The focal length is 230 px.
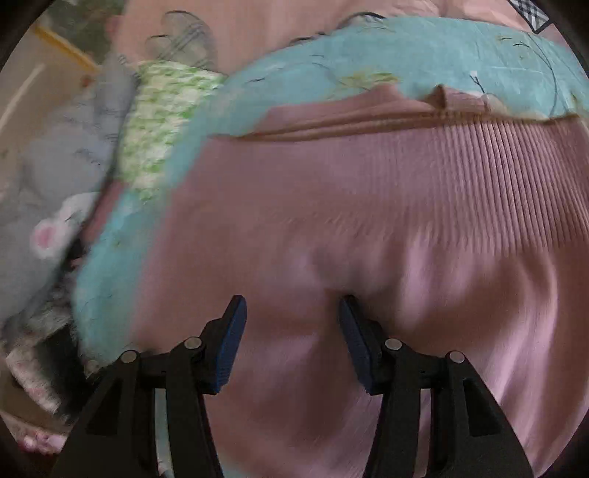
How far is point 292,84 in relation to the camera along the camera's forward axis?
210 millimetres

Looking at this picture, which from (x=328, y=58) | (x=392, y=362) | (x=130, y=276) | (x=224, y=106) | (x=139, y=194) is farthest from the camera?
(x=139, y=194)

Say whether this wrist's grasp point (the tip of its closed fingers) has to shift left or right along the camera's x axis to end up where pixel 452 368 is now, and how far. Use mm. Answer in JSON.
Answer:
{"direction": "right", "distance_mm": 56}

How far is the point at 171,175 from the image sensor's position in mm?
362

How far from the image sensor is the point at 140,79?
1.148 feet

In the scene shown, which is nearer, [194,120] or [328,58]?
[328,58]

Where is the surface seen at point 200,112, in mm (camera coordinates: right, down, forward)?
(-171, -248, 347)

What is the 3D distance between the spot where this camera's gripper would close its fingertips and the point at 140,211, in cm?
47.5

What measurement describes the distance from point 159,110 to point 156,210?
0.223 m

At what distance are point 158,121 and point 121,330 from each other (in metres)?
0.418

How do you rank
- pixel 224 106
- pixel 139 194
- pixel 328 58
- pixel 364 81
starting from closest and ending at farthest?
pixel 364 81 → pixel 328 58 → pixel 224 106 → pixel 139 194

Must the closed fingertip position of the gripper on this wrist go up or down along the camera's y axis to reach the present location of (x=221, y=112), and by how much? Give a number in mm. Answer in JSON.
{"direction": "up", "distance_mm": 239}

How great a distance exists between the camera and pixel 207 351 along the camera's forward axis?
74mm

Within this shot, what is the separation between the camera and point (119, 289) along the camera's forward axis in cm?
35.6

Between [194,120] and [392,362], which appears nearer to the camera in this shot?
[392,362]

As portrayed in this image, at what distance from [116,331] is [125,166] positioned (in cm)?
37.1

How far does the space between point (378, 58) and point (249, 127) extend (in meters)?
0.160

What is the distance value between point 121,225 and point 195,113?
13.29 inches

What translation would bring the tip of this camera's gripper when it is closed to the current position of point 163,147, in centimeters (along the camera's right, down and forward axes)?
(-26.9, -24.1, 26.1)

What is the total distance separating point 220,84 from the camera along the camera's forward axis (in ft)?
1.144

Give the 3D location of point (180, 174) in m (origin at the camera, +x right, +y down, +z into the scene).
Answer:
(-0.188, -0.119, 0.336)

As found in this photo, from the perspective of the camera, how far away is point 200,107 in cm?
35.7

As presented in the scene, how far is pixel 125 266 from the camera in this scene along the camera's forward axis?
379mm

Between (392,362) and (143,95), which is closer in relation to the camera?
(392,362)

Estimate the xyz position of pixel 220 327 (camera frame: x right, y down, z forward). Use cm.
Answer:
(-3.0, 3.5, 8.8)

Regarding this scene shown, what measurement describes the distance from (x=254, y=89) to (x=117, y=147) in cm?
40.8

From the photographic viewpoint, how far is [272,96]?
0.224m
